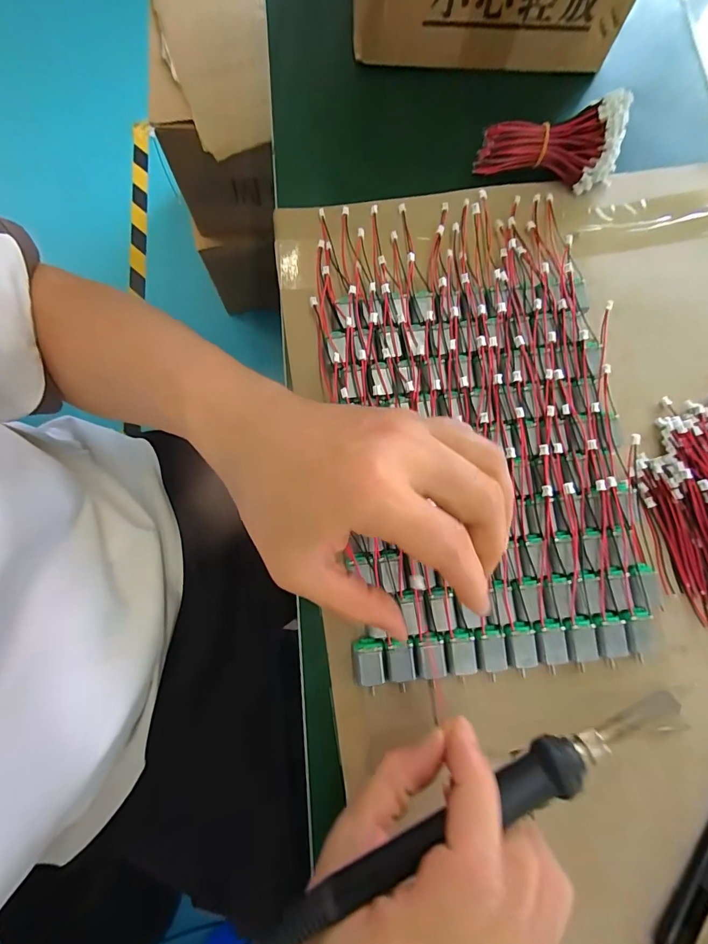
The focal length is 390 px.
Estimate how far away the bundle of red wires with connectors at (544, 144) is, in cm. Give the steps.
Edge pixels: (472, 171), (627, 128)
Real size ≈ 12.5 cm
Size in the image = √((627 − 472)² + (171 − 128)²) = 161 px
Depth = focal length × real size / size in the image = 390 × 12.5 / 161 = 30.3 cm
